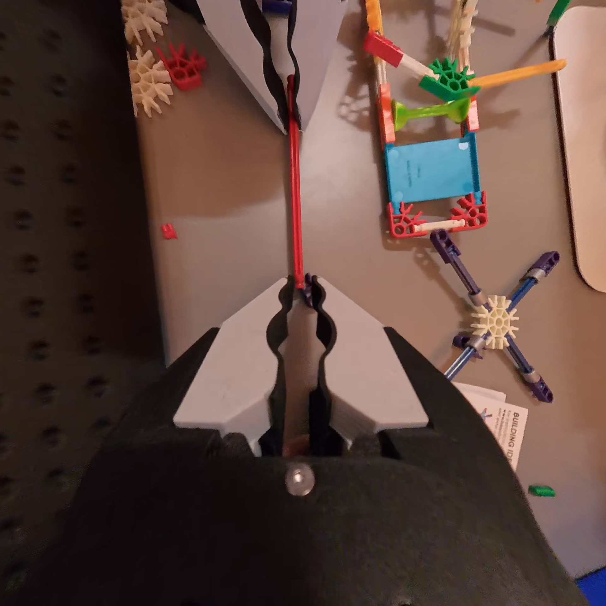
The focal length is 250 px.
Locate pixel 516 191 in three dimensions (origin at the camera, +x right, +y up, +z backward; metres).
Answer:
(0.165, 0.086, -0.196)

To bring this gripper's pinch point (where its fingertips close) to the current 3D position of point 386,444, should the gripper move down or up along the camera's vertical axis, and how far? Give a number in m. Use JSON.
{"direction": "down", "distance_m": 0.049}

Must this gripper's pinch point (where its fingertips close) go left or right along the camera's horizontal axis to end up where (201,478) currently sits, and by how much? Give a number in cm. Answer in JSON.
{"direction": "left", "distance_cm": 2.0}

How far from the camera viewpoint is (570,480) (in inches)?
8.00

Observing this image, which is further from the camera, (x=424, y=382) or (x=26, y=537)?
(x=26, y=537)

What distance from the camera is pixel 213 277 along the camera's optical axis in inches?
6.31

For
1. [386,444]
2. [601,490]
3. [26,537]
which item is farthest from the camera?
[601,490]

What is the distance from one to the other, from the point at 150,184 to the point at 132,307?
3.01 inches

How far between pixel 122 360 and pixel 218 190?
0.370ft

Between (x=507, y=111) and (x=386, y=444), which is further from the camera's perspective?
(x=507, y=111)

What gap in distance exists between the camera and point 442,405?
0.068 metres

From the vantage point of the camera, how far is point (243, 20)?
0.108 metres

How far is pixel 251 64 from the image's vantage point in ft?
0.404

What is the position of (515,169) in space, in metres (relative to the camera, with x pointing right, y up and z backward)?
(0.164, 0.103, -0.196)

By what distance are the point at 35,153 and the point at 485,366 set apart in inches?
11.90

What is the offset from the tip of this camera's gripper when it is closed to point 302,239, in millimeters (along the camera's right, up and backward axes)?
(-1, 28, -17)

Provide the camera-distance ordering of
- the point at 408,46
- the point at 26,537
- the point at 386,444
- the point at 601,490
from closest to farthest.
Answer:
the point at 386,444
the point at 26,537
the point at 408,46
the point at 601,490

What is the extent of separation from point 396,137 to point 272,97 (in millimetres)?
94

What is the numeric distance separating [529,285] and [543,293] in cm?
2.6

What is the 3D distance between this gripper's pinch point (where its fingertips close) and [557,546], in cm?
29.2

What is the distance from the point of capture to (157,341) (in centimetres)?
14.7

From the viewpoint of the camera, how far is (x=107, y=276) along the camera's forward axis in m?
0.132

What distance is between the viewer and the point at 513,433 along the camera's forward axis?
17.6cm

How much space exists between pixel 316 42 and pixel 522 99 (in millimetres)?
187

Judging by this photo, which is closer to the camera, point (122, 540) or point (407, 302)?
point (122, 540)

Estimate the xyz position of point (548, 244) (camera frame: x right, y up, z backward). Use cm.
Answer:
(19.4, 4.6, -20.1)

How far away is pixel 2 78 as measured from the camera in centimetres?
12.3
